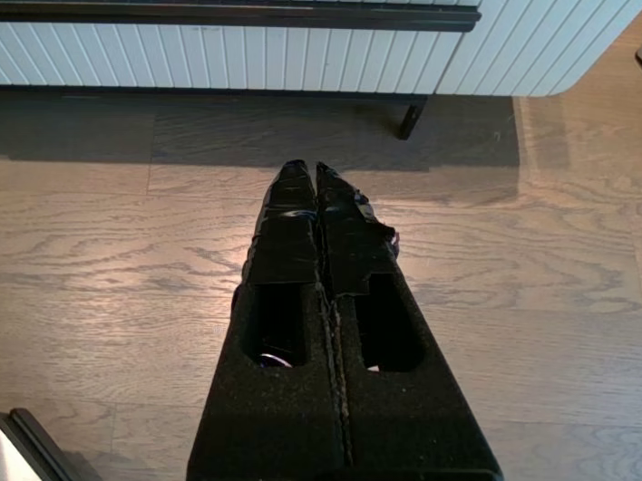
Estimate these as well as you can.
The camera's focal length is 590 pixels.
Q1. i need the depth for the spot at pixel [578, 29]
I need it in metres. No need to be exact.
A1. ~0.56 metres

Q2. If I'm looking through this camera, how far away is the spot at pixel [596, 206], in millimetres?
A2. ~773 millimetres

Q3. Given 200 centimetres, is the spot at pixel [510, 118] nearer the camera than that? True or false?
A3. true

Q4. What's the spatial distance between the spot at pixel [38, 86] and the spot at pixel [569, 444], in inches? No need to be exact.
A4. ~31 inches

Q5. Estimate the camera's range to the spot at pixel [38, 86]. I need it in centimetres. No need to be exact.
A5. ~75 centimetres

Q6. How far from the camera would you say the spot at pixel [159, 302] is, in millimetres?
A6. ~691 millimetres

